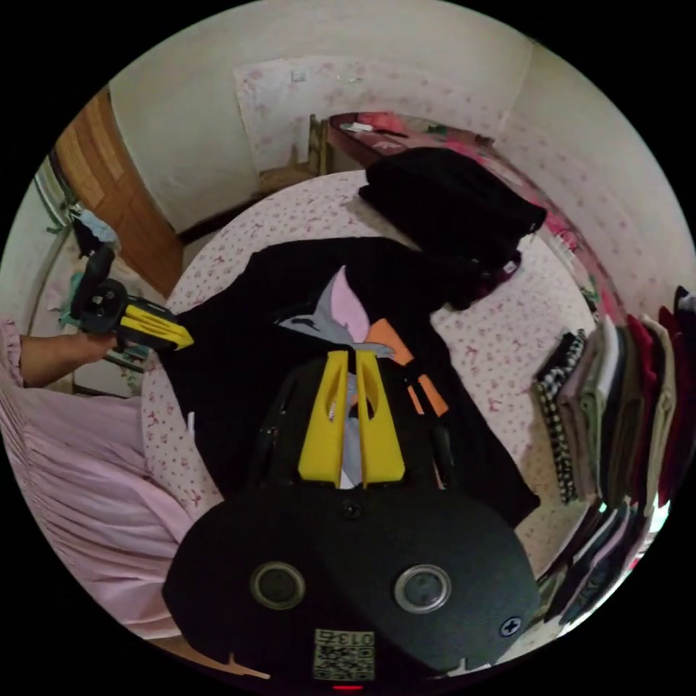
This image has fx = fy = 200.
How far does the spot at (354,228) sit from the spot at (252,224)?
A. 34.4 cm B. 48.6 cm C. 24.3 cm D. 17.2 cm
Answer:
C
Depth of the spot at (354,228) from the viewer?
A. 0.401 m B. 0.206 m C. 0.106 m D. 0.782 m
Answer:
A
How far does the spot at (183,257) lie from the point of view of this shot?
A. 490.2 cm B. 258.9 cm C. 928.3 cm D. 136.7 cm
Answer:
D
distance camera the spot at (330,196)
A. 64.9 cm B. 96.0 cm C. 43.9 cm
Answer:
C
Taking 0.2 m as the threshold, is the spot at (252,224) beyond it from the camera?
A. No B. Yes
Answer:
B
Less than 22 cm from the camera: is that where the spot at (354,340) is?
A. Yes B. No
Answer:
B
